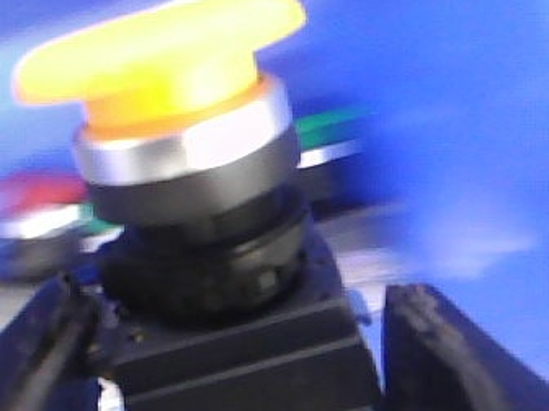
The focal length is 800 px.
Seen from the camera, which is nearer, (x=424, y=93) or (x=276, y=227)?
(x=276, y=227)

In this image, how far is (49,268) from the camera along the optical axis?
273 millimetres

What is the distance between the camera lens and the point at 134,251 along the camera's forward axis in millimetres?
107

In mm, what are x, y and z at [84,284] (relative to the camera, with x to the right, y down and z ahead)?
(-27, 11, 114)

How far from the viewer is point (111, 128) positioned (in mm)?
100

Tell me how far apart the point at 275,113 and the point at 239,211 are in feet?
0.044

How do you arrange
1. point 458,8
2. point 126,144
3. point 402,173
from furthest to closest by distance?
point 402,173, point 458,8, point 126,144

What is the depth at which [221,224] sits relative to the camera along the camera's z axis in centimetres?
10.3

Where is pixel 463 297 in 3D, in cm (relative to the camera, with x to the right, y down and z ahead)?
(6.1, 3.0, 26.9)

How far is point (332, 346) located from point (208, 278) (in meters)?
0.018

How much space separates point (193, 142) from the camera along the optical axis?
0.316 ft

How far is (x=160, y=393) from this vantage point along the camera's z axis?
0.102m

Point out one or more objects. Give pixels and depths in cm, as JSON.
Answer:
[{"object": "yellow button", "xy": [162, 64], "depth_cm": 9.4}]

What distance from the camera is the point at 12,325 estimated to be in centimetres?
9.8

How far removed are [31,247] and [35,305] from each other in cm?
17.4

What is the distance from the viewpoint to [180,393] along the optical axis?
102 millimetres

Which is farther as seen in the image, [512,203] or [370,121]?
[370,121]

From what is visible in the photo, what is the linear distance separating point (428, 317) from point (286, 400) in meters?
0.021
